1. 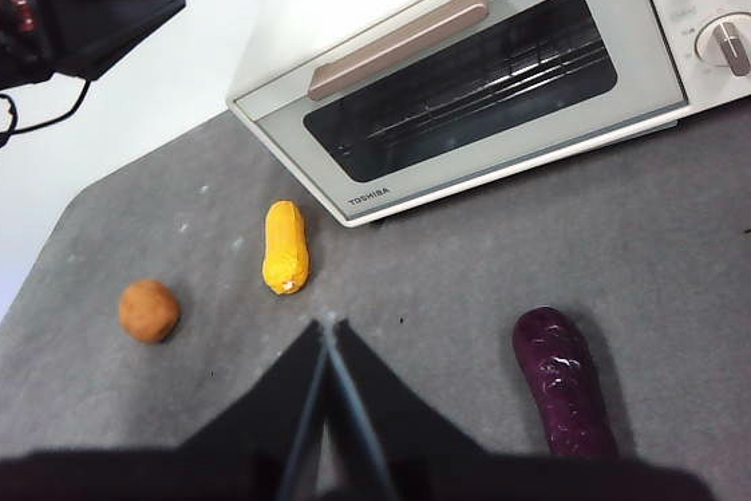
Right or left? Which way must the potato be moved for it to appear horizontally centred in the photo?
Right
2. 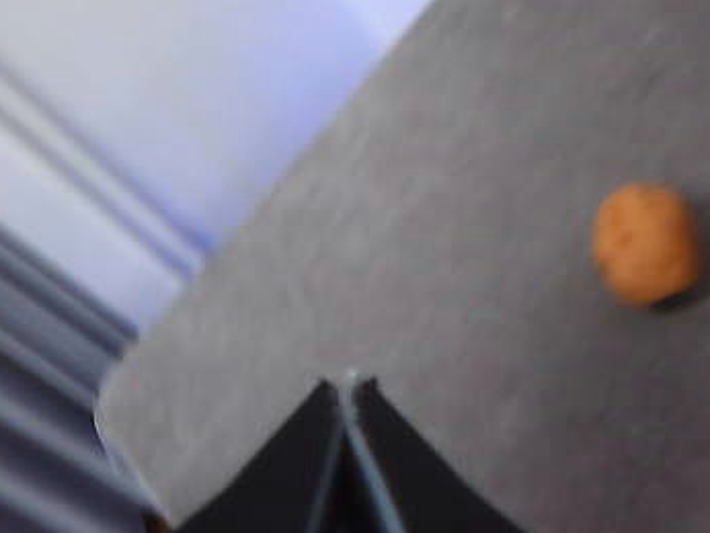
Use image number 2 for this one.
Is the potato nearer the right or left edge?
Right
